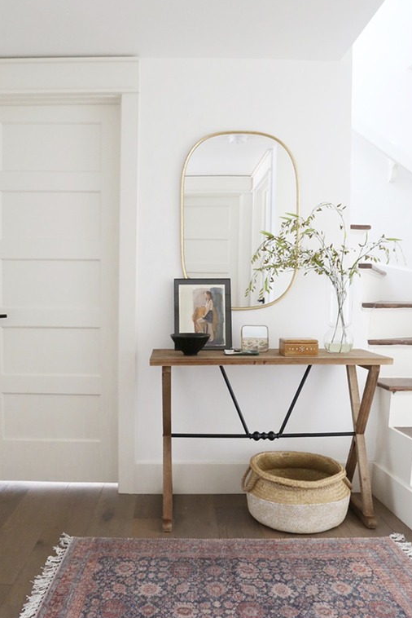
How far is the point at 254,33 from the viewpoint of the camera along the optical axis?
8.05 ft

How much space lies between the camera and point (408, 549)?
2.16m

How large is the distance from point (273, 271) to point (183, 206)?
1.90 ft

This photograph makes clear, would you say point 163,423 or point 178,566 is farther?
point 163,423

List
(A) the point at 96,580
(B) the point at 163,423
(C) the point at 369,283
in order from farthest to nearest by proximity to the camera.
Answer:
(C) the point at 369,283 → (B) the point at 163,423 → (A) the point at 96,580

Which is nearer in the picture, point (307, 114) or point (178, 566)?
point (178, 566)

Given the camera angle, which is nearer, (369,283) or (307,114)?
(307,114)

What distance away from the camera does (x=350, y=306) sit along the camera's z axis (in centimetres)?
276

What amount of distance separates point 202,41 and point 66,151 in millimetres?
891

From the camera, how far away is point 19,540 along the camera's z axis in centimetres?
214

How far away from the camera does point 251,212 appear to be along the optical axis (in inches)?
106

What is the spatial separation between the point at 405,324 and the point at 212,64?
1962mm

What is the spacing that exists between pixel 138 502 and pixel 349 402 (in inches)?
49.5

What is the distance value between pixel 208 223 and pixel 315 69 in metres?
0.97

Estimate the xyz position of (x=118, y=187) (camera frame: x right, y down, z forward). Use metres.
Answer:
(-0.48, -0.65, 2.73)

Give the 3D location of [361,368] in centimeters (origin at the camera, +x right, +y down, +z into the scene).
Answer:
(86, 33, 287)

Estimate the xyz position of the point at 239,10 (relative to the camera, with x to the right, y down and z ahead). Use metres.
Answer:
(0.14, -1.29, 2.26)

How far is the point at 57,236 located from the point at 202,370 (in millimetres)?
1079

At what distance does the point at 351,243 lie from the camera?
2900mm

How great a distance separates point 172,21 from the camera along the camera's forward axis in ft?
7.66

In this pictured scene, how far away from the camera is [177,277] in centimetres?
269

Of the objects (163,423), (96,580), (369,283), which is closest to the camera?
(96,580)

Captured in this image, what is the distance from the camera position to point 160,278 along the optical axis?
8.81 ft
